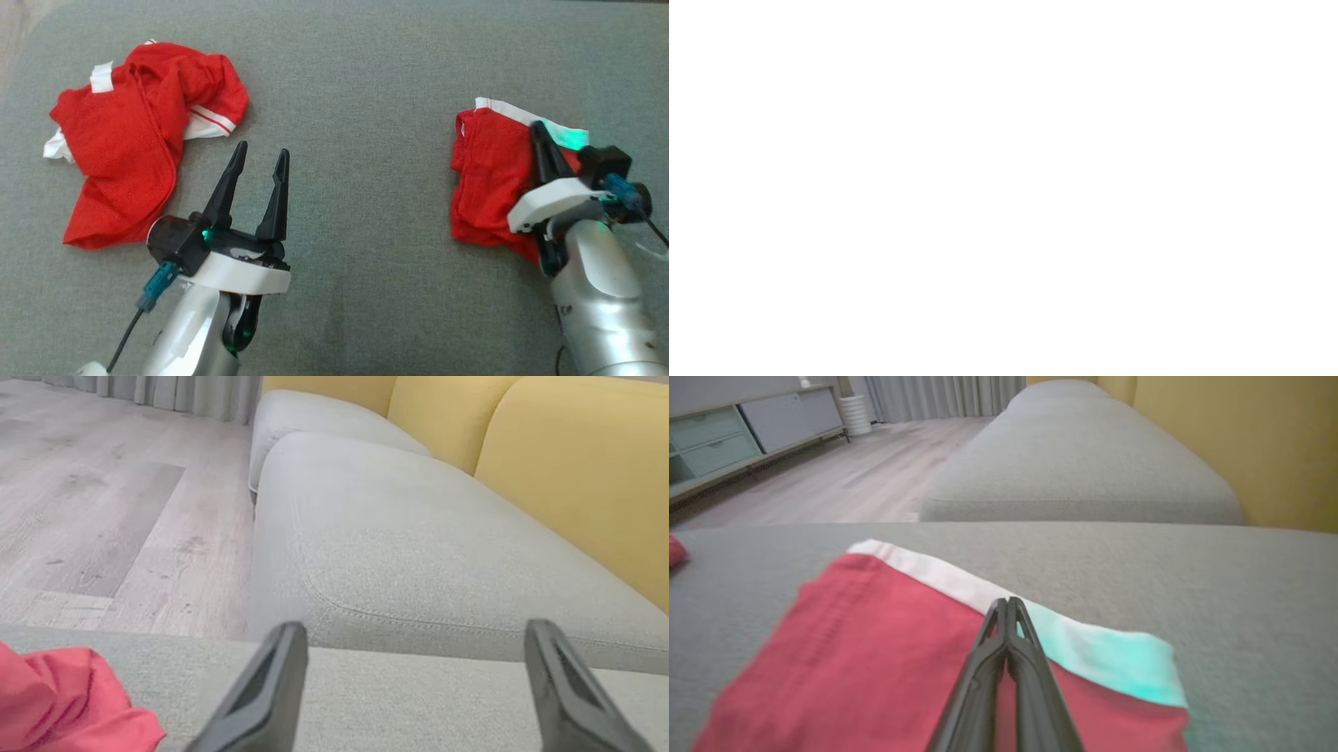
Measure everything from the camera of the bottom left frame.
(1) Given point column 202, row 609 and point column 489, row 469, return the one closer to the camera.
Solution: Point column 202, row 609 is the nearer one.
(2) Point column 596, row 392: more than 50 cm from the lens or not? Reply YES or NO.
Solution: YES
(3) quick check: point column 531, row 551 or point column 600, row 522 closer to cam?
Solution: Going with point column 531, row 551.
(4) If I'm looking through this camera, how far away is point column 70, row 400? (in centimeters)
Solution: It's 305.7 cm away.
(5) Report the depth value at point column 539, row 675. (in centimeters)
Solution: Maybe 9.3 cm.
